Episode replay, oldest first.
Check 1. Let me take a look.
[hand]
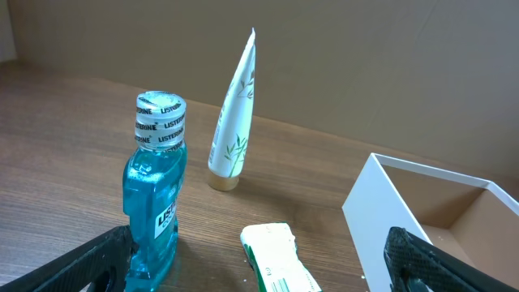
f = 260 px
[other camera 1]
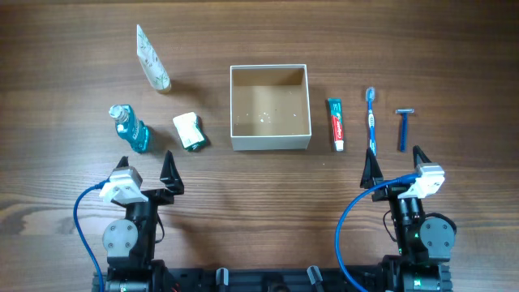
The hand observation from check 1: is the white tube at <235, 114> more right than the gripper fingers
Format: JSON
{"result": false}
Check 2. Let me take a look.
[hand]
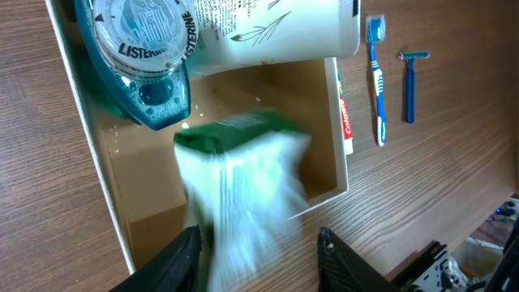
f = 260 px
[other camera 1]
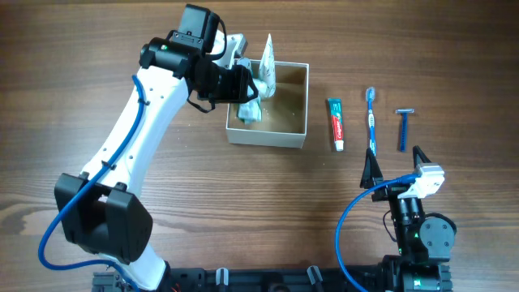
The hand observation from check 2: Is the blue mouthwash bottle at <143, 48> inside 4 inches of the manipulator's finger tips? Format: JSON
{"result": true}
